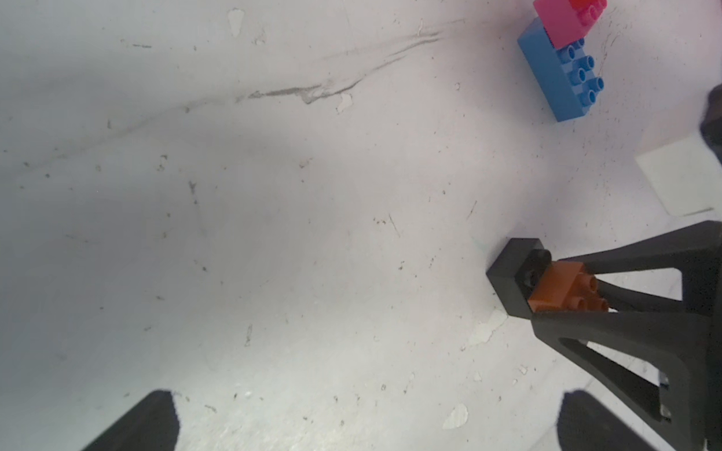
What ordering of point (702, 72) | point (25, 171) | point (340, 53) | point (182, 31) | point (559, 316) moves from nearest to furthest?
point (25, 171), point (182, 31), point (340, 53), point (559, 316), point (702, 72)

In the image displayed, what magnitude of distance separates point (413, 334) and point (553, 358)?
4.66 inches

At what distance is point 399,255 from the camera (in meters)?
0.194

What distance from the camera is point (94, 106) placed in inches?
5.16

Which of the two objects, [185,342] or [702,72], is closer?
[185,342]

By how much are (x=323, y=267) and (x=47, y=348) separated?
0.094 meters

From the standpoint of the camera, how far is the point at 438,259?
0.207 metres

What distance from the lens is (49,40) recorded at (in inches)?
4.92

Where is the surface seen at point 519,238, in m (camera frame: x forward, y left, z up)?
(0.240, -0.098, -0.007)

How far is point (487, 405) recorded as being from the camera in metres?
0.223

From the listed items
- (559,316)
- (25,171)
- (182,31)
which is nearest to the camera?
(25,171)

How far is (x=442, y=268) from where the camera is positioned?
8.19 inches

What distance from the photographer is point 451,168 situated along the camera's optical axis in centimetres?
21.2

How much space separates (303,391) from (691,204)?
6.36 inches

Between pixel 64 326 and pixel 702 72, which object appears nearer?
pixel 64 326

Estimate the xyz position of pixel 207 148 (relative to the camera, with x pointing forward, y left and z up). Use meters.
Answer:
(0.149, 0.058, 0.028)

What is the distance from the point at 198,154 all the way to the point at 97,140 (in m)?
0.031

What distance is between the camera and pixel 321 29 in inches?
6.82

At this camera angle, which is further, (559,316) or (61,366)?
(559,316)

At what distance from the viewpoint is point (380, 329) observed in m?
0.188

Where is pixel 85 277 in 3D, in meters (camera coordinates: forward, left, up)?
(0.131, 0.088, -0.015)

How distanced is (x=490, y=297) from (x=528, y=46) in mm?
153

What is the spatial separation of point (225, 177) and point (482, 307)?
15.3cm
